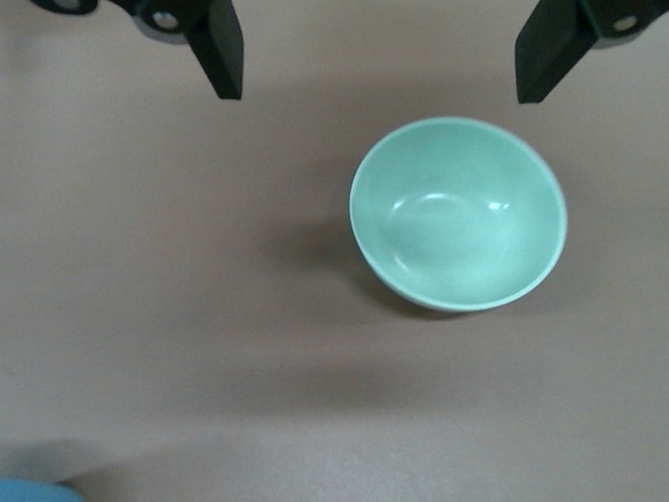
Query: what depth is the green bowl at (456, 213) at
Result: ~336 mm
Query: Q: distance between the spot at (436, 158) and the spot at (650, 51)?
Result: ~242 mm
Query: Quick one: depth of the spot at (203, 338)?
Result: ~314 mm
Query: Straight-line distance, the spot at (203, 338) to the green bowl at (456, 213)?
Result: ~197 mm
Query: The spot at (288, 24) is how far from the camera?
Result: ~427 mm
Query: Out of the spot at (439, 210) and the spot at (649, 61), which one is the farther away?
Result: the spot at (649, 61)
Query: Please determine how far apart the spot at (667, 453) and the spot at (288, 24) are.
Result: ~438 mm
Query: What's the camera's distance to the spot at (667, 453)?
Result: ~276 mm
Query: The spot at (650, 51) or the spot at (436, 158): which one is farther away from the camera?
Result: the spot at (650, 51)
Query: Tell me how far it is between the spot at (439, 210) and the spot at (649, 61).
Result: ~246 mm
